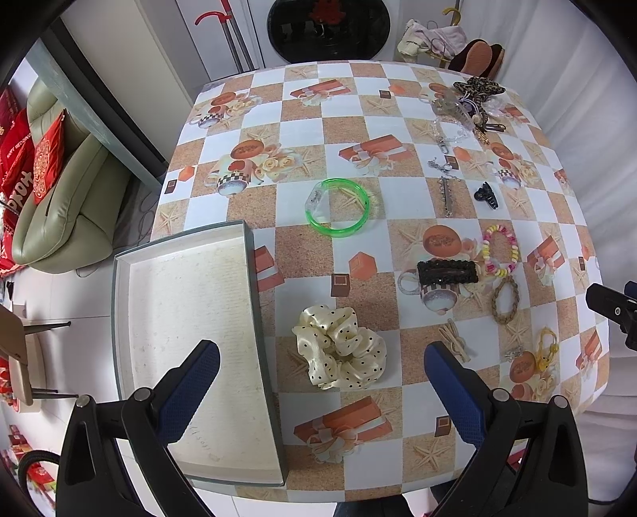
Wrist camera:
estimated 3D distance, the surface at (x=328, y=194) to the surface at (x=394, y=131): 15.9cm
relative depth the surface at (x=262, y=274) wrt the surface at (x=288, y=415): 4.3cm
more remote of the surface at (x=342, y=469) and the surface at (x=510, y=281): The surface at (x=510, y=281)
the surface at (x=328, y=194) z distance from camera: 29.6cm
the surface at (x=394, y=131) distance from viewpoint: 32.0cm
